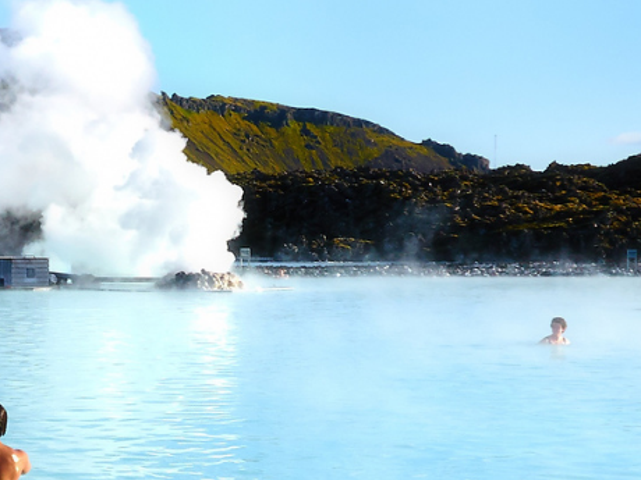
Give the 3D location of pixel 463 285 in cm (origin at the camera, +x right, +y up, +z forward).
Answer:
(338, -111, 4143)

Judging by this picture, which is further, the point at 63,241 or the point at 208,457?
the point at 63,241

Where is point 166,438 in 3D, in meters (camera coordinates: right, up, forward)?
(-1.15, -1.48, 12.57)

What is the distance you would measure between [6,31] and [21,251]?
488 inches

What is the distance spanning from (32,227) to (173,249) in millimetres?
16699

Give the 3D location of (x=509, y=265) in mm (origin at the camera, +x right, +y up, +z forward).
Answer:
(5502, -740, 51006)

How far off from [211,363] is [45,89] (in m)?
22.8

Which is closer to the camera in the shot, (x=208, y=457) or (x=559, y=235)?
(x=208, y=457)

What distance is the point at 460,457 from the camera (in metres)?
12.1

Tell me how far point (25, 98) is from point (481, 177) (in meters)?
41.2

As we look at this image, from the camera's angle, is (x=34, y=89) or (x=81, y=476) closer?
(x=81, y=476)

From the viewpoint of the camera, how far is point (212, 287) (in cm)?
3460

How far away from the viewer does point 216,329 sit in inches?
953

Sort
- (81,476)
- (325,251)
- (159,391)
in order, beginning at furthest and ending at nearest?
(325,251) > (159,391) > (81,476)

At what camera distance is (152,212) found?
37.6 m

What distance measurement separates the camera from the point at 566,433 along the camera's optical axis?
13.5 metres

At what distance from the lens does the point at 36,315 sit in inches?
1060

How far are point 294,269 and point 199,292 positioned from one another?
12.0m

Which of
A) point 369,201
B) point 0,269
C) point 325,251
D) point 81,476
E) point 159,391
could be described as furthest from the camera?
point 369,201

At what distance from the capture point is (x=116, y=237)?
38002 millimetres

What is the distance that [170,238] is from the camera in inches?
1476

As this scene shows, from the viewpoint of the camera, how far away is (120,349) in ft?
66.1

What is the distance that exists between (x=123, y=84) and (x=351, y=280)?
7.59 metres
